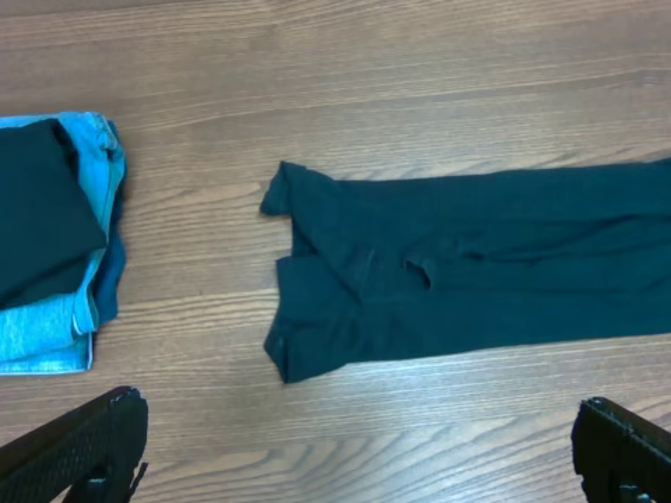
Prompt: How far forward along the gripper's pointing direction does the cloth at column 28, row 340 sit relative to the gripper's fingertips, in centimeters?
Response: Approx. 25.8 cm.

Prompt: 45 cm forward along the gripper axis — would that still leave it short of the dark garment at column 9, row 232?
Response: no

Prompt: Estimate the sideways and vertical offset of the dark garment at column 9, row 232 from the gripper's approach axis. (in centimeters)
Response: To line the gripper up with the dark garment at column 9, row 232 in its own frame, it should move 30.1 cm to the left and 8.0 cm down.

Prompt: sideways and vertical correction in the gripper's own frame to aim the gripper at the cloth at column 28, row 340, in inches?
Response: The in-plane displacement from the gripper axis to the cloth at column 28, row 340 amounts to 11.9 in to the left and 7.0 in down.

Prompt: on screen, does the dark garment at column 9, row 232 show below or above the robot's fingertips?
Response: In the picture, the dark garment at column 9, row 232 is above the robot's fingertips.

